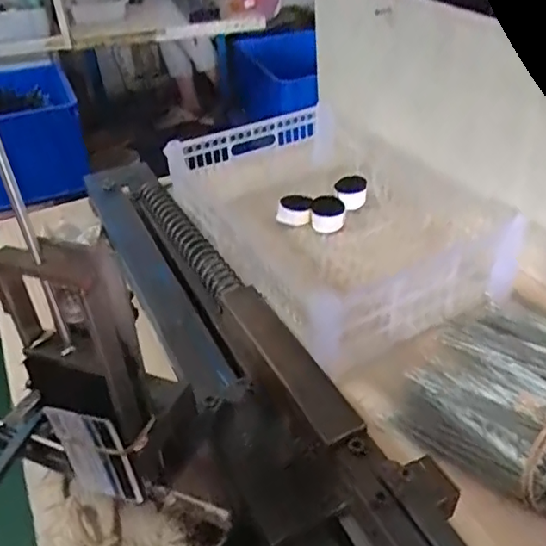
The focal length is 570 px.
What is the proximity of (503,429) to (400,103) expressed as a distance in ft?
1.444

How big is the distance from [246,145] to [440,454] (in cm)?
49.0

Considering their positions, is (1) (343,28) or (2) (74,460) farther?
(1) (343,28)

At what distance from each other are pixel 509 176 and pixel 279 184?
1.063 feet

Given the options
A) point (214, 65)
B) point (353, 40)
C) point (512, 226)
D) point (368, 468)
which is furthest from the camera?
point (214, 65)

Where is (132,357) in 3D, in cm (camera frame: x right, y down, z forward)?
(-8.7, 5.3, 35.2)

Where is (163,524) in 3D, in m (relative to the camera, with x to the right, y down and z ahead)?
(-0.091, 0.209, 0.470)

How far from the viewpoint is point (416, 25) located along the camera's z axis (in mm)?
694

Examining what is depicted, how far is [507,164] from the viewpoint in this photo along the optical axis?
639 mm

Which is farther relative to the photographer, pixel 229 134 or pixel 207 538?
pixel 229 134

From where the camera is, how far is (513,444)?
18.95 inches

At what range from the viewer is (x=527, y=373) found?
53.2 centimetres

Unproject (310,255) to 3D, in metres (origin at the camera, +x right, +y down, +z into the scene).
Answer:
(0.048, -0.023, 0.732)

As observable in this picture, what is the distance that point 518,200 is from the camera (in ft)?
2.045

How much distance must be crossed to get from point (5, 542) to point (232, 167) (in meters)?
0.900

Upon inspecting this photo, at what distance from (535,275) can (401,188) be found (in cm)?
20.6

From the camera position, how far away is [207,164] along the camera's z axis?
31.47 inches

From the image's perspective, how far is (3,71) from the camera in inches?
58.08

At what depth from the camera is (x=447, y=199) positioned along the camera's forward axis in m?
0.704

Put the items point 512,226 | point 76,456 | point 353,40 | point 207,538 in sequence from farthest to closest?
1. point 353,40
2. point 512,226
3. point 207,538
4. point 76,456

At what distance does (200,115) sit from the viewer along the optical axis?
2309 millimetres

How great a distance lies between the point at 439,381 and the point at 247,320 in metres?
0.225

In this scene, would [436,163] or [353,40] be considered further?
[353,40]
